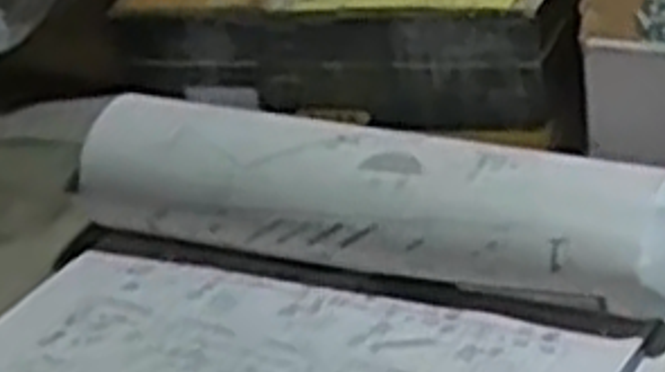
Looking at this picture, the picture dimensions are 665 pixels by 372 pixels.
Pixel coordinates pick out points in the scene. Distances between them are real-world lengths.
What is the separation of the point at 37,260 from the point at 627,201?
0.794 feet

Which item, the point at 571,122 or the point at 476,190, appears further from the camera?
the point at 571,122

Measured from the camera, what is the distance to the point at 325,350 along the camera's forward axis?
46.0cm

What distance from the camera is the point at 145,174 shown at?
0.523 meters

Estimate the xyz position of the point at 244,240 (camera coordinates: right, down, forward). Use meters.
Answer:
(-0.030, 0.019, 0.501)

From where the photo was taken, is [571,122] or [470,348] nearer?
[470,348]

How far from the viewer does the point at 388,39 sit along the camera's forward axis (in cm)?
53.4

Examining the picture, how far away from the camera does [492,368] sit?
0.433 metres

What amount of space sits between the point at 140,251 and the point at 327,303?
0.280ft

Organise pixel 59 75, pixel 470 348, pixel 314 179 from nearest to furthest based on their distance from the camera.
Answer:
1. pixel 470 348
2. pixel 314 179
3. pixel 59 75

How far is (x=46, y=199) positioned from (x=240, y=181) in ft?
0.410

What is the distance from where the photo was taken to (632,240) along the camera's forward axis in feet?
1.420

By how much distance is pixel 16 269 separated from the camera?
0.566m

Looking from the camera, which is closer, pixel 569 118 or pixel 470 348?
pixel 470 348

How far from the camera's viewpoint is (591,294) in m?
0.436

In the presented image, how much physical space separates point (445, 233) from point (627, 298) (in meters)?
0.063

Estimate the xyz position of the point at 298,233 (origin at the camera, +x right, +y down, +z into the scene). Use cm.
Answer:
(-1.1, 1.6, 48.9)

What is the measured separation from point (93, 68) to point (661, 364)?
36.0 centimetres

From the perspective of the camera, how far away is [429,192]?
1.538ft

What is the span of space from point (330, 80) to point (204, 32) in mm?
53

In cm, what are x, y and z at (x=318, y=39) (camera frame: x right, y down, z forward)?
(-0.5, -5.5, 53.9)

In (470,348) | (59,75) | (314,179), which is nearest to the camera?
(470,348)

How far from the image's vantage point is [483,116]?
0.535 metres
